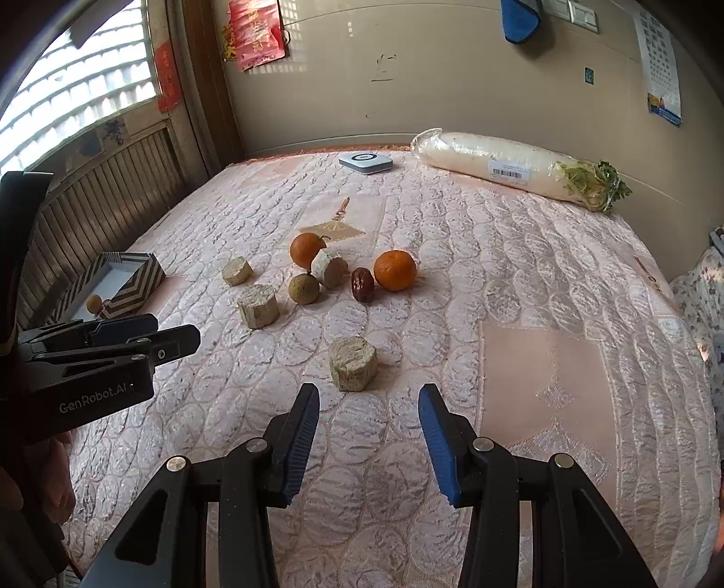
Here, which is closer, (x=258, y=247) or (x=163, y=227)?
(x=258, y=247)

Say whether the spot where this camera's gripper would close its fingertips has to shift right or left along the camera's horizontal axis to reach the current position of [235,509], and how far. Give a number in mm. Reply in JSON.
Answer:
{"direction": "left", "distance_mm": 31}

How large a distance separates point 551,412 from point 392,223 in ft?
0.77

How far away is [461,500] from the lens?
0.197 ft

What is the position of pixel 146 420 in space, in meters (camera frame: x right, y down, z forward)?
(-0.165, 0.075, 0.154)

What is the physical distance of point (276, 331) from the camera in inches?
7.89

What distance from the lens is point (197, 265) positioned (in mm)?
276

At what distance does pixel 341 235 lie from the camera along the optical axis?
0.905ft

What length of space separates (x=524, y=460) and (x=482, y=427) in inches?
2.87

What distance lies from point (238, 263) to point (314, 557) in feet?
0.80

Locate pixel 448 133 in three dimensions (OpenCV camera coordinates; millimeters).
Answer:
(126, -280, 334)

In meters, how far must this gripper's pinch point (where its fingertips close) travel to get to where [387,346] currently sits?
0.06

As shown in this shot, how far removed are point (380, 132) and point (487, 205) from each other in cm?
50.6

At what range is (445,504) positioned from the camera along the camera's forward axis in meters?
0.11

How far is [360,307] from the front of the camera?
0.21 meters

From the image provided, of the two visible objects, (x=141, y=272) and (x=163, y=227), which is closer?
(x=141, y=272)

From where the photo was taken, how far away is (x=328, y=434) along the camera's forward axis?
0.476ft

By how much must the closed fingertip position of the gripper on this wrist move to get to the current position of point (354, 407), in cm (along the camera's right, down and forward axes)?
(-0.7, 1.3, 2.6)

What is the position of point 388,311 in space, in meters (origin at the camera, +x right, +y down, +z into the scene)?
(0.017, -0.007, 0.200)

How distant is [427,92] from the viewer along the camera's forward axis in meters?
0.51

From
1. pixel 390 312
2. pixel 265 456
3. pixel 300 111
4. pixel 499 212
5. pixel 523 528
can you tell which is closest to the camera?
pixel 265 456

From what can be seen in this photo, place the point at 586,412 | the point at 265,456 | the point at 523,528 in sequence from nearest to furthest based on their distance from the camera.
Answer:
the point at 265,456 → the point at 523,528 → the point at 586,412

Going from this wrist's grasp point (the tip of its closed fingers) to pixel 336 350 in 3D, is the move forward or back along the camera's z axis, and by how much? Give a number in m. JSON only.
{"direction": "forward", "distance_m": 0.035}

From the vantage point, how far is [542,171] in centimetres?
27.3

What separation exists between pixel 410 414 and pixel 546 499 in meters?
0.10

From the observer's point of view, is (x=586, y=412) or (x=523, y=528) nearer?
(x=523, y=528)

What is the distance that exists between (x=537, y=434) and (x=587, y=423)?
0.04m
